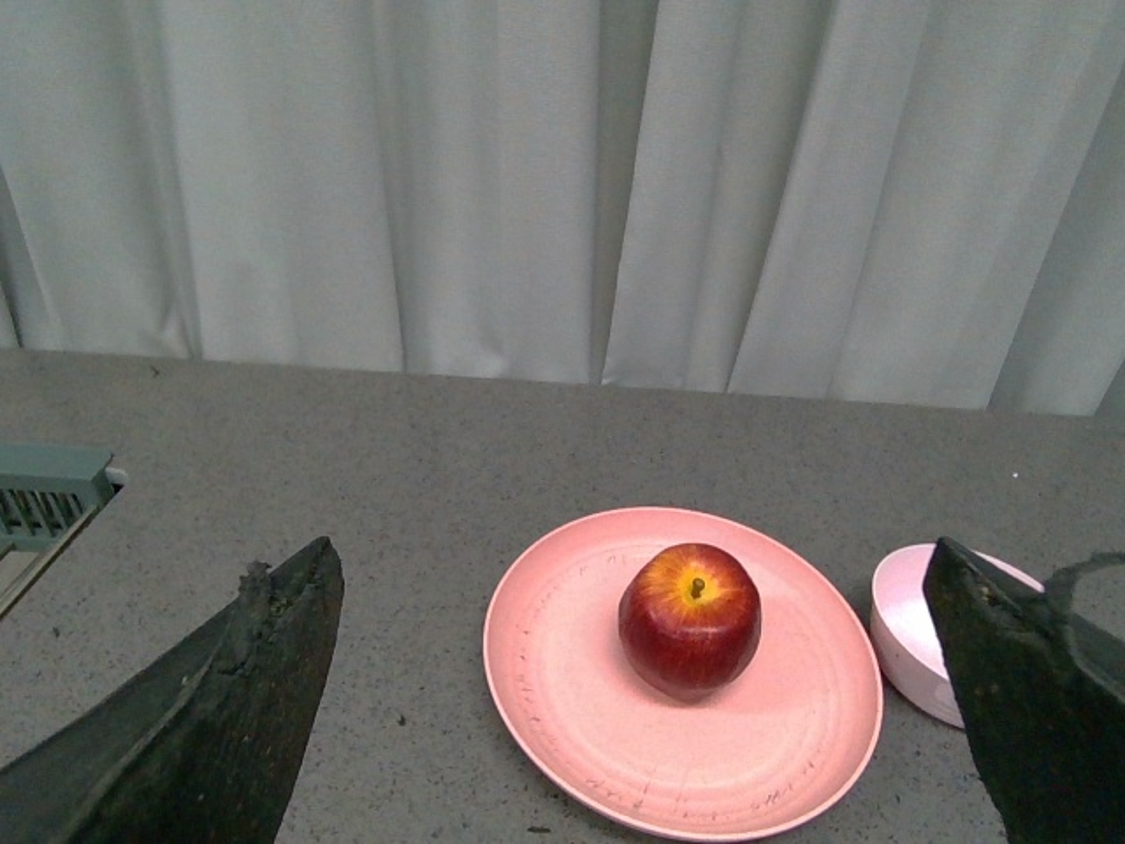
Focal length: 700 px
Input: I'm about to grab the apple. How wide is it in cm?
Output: 8.2 cm
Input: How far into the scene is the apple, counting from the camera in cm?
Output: 37.1 cm
